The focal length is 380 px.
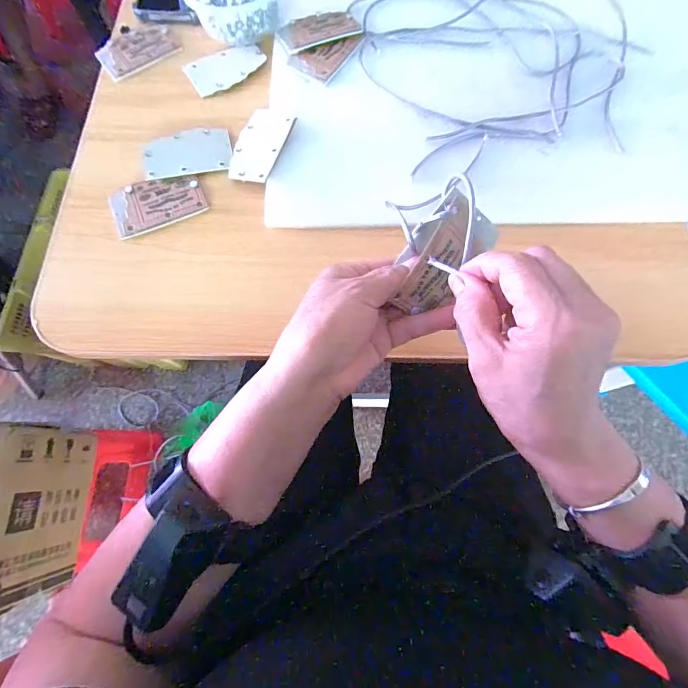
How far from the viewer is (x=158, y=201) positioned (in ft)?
1.198

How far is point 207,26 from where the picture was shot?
1.372 ft

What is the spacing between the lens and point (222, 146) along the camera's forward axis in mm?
387

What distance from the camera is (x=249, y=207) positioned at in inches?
14.40

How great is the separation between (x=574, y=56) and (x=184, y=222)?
44.3cm

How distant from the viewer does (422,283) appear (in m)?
0.257

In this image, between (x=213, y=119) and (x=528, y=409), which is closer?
(x=528, y=409)

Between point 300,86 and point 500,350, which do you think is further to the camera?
point 300,86

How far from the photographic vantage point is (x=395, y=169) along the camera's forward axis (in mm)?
368

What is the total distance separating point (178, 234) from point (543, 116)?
0.374m

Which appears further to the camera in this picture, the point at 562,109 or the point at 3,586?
the point at 3,586

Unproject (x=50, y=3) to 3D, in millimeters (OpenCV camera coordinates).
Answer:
(-910, -1053, 1186)

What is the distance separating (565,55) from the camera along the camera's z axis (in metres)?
0.410

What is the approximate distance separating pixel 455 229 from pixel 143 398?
99.2cm

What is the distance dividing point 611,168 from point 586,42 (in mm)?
167

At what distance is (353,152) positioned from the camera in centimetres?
37.2

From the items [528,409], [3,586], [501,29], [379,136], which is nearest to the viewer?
[528,409]

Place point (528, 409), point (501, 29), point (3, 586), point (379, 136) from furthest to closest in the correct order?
point (3, 586)
point (501, 29)
point (379, 136)
point (528, 409)

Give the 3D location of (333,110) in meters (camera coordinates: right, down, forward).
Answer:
(-0.010, -0.232, 0.380)

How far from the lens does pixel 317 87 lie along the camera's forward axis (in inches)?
15.67

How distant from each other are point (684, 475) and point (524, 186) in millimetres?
1017

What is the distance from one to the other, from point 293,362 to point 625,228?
1.105 ft

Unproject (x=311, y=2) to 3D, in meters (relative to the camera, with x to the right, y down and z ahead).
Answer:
(-0.036, -0.381, 0.427)
